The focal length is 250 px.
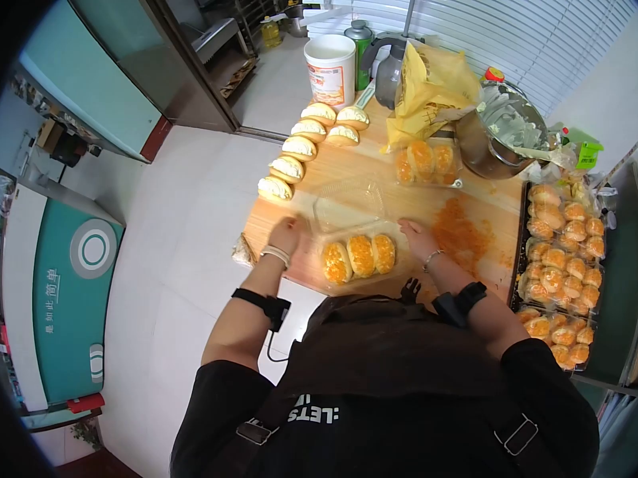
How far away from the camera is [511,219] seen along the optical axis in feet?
1.75

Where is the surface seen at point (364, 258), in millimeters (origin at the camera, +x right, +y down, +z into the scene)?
(99, 43, 528)

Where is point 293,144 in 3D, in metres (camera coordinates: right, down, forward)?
(-0.070, -0.249, 0.612)

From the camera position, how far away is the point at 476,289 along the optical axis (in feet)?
1.12

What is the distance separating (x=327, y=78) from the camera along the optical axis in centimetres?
52.4

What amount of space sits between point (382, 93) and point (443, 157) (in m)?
0.26

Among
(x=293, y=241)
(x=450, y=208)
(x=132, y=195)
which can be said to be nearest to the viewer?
(x=293, y=241)

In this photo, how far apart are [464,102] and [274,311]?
553 mm

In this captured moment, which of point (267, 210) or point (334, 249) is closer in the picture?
point (334, 249)

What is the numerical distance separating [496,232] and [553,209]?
0.20 m

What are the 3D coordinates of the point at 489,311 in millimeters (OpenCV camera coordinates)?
(262, 116, 303)

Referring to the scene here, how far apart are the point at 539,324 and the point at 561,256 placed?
0.659 feet

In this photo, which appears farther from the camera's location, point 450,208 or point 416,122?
point 450,208

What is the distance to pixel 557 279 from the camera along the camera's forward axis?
0.40 metres

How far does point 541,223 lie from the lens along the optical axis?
0.47 meters

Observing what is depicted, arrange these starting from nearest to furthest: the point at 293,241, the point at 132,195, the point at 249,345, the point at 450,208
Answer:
1. the point at 249,345
2. the point at 293,241
3. the point at 450,208
4. the point at 132,195

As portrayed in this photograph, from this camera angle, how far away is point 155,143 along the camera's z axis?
158.9 centimetres

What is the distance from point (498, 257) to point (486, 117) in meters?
0.41

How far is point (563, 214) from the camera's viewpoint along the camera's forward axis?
493 millimetres

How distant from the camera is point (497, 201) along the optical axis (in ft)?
1.80

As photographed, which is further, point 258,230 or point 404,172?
point 258,230

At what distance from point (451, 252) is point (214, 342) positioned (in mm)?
556

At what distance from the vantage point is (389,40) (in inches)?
16.44
